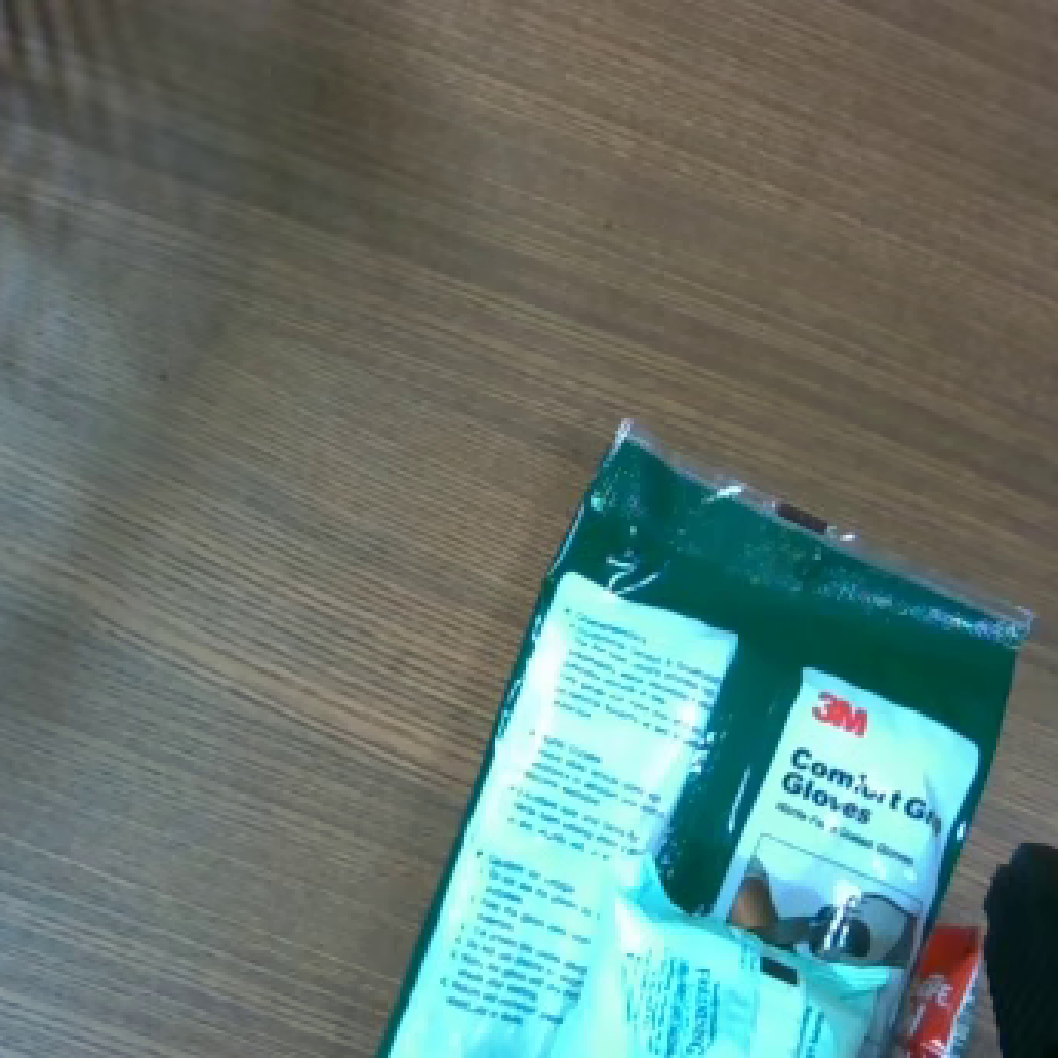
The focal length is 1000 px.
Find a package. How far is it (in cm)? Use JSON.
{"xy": [758, 702], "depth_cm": 27.0}
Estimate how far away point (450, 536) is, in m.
0.29
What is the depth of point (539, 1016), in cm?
24.7
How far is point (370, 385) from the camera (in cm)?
29.2
